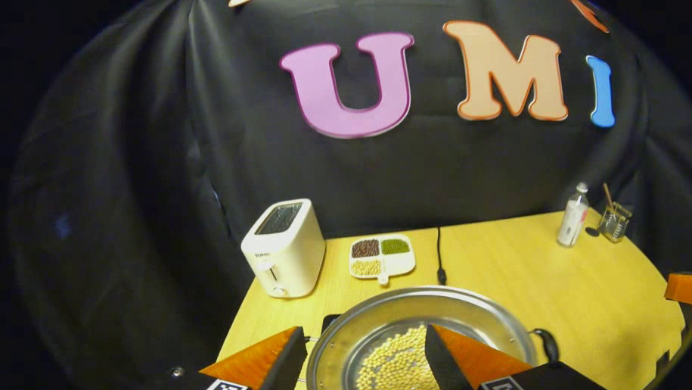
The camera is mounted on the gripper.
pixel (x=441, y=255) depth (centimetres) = 50.8
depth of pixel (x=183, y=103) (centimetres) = 51.6
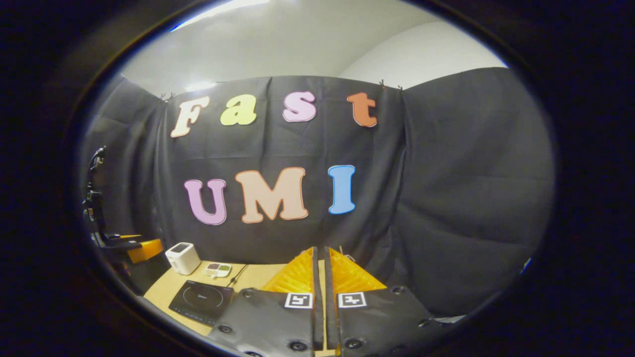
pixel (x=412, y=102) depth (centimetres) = 85.7
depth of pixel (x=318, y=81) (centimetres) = 85.2
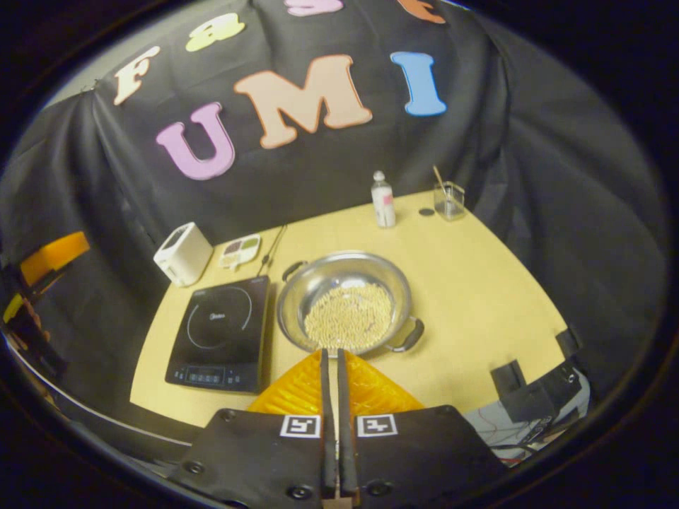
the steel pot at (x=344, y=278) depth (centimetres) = 53.8
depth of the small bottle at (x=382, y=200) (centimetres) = 62.9
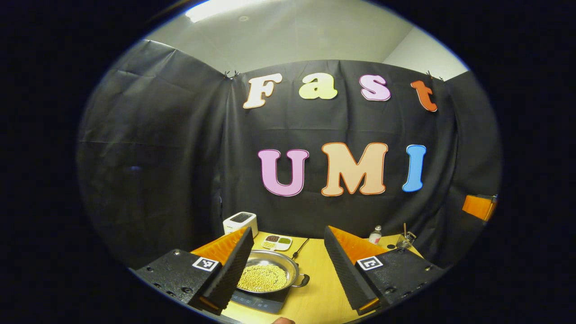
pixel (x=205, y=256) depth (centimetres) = 6.8
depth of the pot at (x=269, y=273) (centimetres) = 34.0
